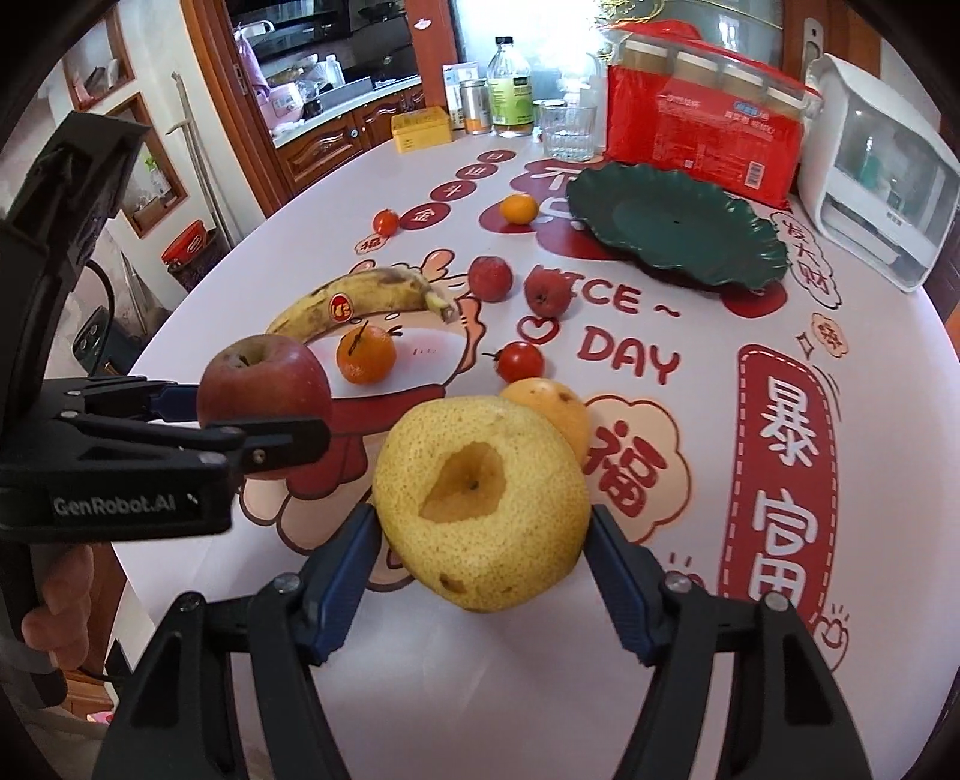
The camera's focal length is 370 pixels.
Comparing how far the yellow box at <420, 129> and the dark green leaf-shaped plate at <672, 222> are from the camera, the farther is the yellow box.
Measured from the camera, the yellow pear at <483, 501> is 9.3 centimetres away.
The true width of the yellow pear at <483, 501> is 5.9 centimetres.
